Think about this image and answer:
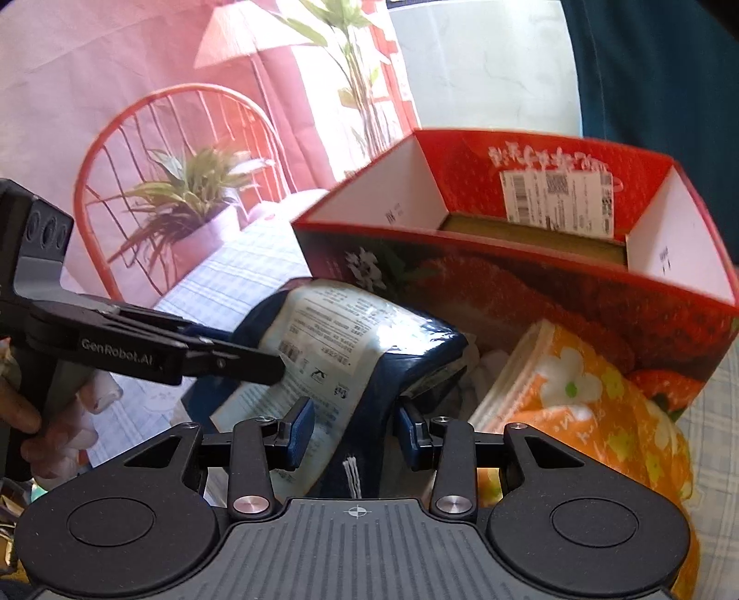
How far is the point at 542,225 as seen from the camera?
339 mm

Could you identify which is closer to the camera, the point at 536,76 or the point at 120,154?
the point at 120,154

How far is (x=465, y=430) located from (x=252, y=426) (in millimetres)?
58

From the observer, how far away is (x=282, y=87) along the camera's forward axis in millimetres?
552

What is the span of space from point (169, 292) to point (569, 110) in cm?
201.1

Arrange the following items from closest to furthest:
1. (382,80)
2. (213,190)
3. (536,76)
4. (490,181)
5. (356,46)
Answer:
(490,181) < (213,190) < (356,46) < (382,80) < (536,76)

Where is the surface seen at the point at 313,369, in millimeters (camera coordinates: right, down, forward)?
(-19, 22, 159)

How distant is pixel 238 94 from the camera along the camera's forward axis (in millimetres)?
491

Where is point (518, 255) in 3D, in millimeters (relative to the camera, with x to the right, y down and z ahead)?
(82, -33, 156)

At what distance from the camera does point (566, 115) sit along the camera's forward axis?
1356 millimetres

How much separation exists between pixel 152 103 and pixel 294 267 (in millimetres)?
361

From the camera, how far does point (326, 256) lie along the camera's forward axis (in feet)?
0.808

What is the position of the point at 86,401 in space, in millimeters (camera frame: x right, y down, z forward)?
(-151, 44, 147)

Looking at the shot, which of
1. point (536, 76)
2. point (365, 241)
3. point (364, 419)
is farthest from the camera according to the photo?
point (536, 76)

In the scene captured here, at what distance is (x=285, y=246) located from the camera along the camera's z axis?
49.0 centimetres

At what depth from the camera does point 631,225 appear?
0.876 ft

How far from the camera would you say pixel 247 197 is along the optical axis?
1.935ft

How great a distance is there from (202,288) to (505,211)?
426 millimetres

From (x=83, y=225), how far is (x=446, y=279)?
0.498 metres

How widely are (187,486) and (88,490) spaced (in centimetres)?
2.3

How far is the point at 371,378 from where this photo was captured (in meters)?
0.137

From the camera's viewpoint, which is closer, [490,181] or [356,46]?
[490,181]

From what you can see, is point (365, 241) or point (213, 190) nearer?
point (365, 241)
